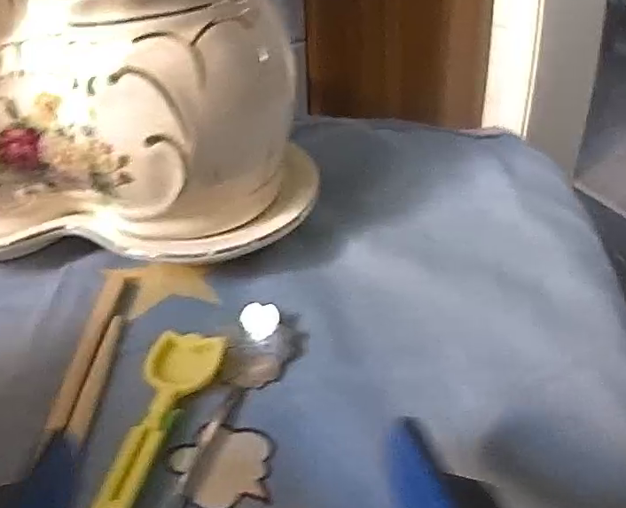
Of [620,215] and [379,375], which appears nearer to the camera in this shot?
[379,375]

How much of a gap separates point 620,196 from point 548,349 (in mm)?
1276

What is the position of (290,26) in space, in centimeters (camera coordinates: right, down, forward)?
(-2.3, -31.0, 69.6)

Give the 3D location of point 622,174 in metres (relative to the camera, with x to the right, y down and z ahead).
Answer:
(0.857, -0.230, 1.321)

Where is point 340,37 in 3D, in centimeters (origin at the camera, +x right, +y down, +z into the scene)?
(4.8, -31.8, 76.2)

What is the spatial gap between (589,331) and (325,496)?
0.12 metres

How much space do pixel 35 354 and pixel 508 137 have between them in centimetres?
27.6

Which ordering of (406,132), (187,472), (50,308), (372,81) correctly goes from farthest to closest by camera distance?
(372,81), (406,132), (50,308), (187,472)

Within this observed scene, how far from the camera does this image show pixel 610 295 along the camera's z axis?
20.1 cm

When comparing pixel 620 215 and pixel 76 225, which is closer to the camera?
pixel 76 225

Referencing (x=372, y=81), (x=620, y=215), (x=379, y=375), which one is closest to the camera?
(x=379, y=375)

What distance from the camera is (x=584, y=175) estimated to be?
129.7cm

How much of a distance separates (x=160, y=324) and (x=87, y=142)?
0.07 metres

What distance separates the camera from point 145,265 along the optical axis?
215mm

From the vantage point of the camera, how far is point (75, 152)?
0.556 feet

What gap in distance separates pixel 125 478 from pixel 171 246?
0.09 metres

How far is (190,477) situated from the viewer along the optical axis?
0.14 m

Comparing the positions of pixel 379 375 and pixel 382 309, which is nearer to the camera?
pixel 379 375

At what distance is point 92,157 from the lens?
168 mm

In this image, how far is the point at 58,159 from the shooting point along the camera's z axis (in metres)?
0.18

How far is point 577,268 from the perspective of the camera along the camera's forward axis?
0.21 metres

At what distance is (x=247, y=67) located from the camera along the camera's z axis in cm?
16.5

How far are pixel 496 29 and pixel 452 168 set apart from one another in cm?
83.5
